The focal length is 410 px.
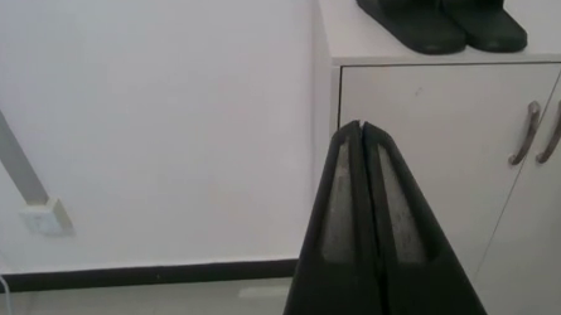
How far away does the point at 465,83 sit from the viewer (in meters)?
0.362

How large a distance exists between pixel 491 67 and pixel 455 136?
0.078 metres

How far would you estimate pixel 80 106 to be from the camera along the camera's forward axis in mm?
649

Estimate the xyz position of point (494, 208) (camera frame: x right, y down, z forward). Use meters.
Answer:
(0.259, 0.062, 0.472)

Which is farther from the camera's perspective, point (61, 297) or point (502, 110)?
point (61, 297)

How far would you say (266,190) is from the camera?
0.756 metres

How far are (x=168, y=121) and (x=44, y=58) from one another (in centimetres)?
18.2

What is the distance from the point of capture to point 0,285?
892 millimetres

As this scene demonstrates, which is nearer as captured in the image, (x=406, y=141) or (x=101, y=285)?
(x=406, y=141)

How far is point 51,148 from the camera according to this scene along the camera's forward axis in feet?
2.276

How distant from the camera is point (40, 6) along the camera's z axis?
56.1cm

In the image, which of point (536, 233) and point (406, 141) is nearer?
point (406, 141)

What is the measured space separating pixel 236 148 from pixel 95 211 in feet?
0.967

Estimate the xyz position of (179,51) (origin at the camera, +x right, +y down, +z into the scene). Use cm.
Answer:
(-14.1, -15.1, 59.7)

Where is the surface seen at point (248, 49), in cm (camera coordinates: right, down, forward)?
(-4.4, -15.5, 59.6)

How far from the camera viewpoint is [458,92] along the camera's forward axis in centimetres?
36.7

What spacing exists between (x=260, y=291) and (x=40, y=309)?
0.441m

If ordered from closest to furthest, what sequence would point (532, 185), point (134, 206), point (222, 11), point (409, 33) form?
point (409, 33), point (532, 185), point (222, 11), point (134, 206)

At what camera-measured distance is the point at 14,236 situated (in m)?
0.815

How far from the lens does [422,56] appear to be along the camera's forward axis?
34.4 cm

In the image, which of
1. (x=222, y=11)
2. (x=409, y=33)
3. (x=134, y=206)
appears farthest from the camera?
(x=134, y=206)

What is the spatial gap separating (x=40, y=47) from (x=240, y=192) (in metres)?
0.369

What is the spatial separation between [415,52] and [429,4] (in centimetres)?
9.2
